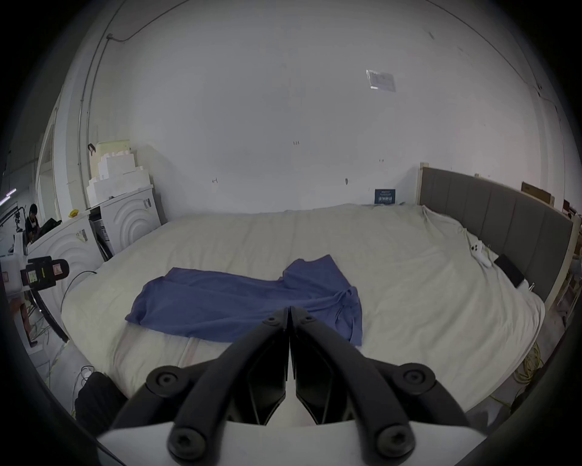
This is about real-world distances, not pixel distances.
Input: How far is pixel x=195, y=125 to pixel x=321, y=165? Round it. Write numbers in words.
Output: One hundred two centimetres
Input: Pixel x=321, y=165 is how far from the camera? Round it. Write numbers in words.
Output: One hundred thirteen centimetres
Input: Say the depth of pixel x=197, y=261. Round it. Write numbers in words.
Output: Sixty-two centimetres
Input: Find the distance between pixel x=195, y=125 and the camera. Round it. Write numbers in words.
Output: One hundred four centimetres
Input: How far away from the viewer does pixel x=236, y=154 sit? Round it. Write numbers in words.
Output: One hundred thirteen centimetres
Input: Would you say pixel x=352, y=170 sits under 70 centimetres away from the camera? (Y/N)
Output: N
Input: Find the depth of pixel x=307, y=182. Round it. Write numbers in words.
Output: One hundred eighteen centimetres
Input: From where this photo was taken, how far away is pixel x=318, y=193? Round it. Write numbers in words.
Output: One hundred twenty-one centimetres
